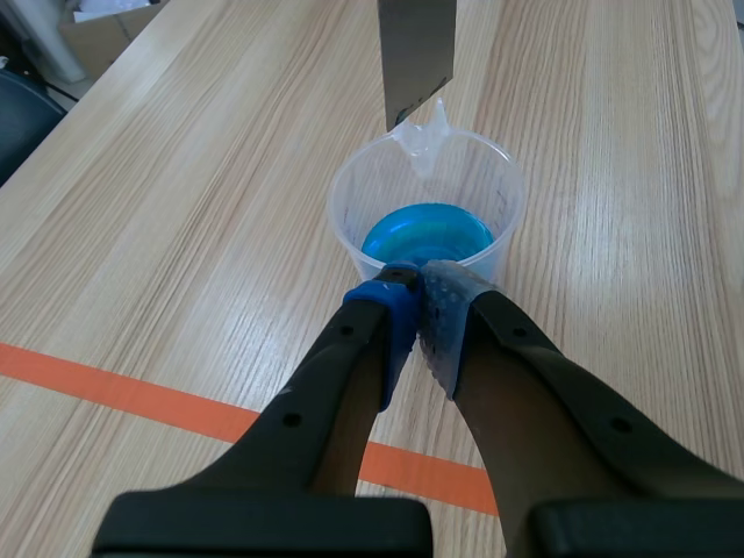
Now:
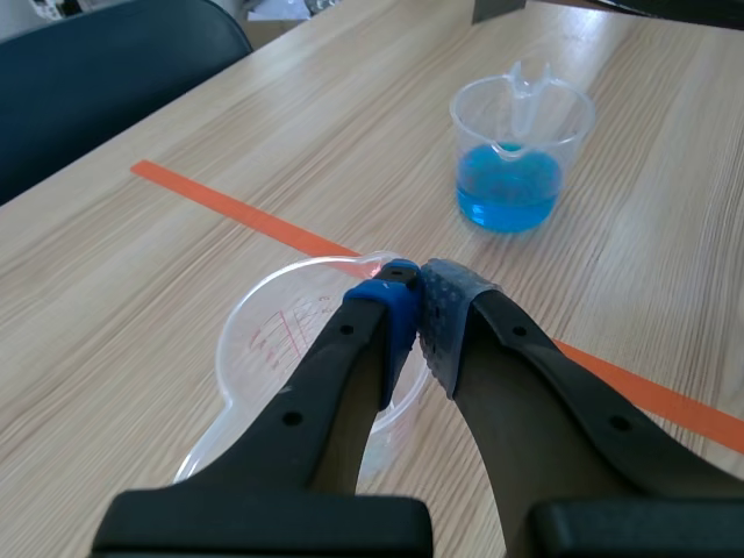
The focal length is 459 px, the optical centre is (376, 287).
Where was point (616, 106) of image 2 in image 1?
[523, 95]
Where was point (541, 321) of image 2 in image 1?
hidden
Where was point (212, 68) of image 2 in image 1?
[16, 148]
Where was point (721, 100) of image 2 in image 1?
[634, 61]
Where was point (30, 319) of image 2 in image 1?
out of view
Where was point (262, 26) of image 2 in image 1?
[96, 26]
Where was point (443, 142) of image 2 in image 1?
hidden
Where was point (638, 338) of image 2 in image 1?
hidden
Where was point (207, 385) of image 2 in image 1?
out of view
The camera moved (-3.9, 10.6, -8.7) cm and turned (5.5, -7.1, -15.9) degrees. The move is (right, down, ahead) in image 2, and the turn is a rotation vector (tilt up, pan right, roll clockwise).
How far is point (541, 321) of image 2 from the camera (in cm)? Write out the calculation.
Match in image 1: hidden, so can't triangulate
Estimated depth ≈ 30.2 cm
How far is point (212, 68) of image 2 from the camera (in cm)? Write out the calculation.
Match in image 1: (16, 148)
Lens distortion: small
Without the rotation = (16, 148) rotated by (-5.5, 7.1, 15.9) degrees = (148, 128)
Disparity in x = 148 − 212 = -64 px
Pixels from centre = 148 − 376 = -228 px
Depth = (focal length × move right − pixels from centre × move ahead) / disparity = (459 × (-3.9) − (-228) × (-8.7)) / (-64) = (-1790.1 − 1983.6) / (-64) = -3773.7 / (-64) = 59.0 cm
